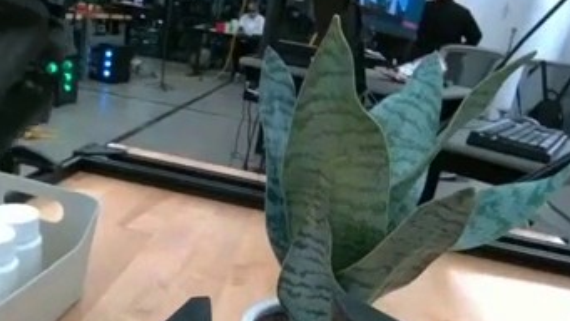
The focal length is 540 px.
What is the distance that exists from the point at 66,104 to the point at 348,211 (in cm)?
491.5

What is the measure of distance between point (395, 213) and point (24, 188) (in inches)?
12.43

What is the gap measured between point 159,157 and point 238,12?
4.660 metres

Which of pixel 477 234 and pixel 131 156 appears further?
pixel 131 156

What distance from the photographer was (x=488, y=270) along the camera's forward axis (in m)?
0.685

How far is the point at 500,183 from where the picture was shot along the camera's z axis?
1113mm

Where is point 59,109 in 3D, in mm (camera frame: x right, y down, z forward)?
(-1927, -440, 4482)

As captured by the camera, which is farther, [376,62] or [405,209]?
[376,62]

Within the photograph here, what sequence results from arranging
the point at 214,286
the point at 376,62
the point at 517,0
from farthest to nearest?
the point at 517,0, the point at 376,62, the point at 214,286

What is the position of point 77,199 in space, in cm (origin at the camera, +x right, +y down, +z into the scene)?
(-16.9, 3.1, 42.4)

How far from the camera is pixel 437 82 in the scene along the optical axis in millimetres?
343

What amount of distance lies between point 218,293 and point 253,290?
0.118ft

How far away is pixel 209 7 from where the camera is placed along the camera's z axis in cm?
526.5

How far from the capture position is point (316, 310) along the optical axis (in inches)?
10.86

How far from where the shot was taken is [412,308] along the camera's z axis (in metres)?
0.536

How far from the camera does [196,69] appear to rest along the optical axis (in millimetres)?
5461

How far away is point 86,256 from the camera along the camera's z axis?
40.2cm

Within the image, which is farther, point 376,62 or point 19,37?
point 376,62

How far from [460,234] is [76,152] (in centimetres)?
62.0

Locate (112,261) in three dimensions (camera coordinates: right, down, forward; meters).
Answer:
(-0.164, 0.096, 0.494)

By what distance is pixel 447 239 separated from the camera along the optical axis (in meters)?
0.244

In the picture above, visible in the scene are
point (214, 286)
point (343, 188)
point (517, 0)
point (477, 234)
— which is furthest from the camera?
point (517, 0)

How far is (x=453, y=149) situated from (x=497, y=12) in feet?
14.128
